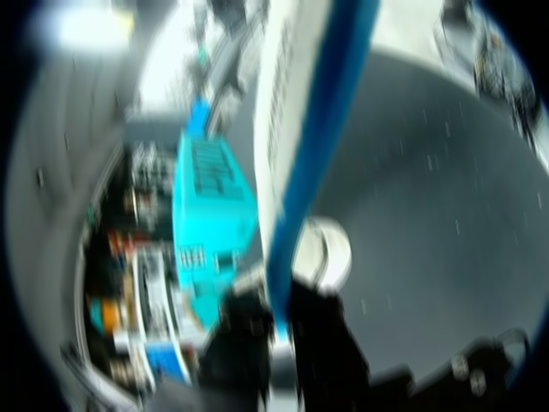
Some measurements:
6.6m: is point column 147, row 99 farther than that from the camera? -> No
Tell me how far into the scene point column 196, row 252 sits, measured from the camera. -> 0.34m
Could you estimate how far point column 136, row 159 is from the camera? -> 2.84m
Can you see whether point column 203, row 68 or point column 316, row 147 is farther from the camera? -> Point column 203, row 68
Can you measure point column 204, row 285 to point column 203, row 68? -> 4.46m
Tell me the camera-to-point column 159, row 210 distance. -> 2.98m
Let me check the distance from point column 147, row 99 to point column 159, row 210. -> 3.23m
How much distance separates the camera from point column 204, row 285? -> 0.45m
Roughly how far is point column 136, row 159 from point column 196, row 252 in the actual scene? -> 3.99m
